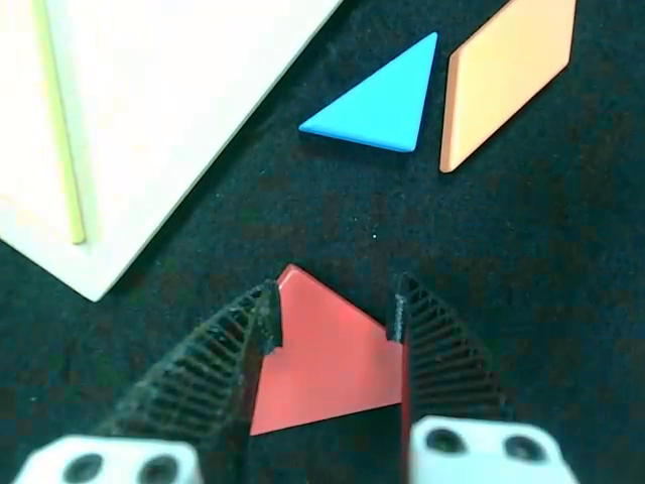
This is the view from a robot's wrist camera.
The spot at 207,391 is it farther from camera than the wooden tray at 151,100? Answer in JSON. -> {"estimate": false}
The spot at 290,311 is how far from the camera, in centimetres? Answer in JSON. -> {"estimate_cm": 13.7}
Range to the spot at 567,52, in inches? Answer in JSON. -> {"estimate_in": 5.4}
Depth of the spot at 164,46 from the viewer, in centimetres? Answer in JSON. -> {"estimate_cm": 12.8}
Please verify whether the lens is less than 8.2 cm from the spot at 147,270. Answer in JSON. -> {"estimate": false}
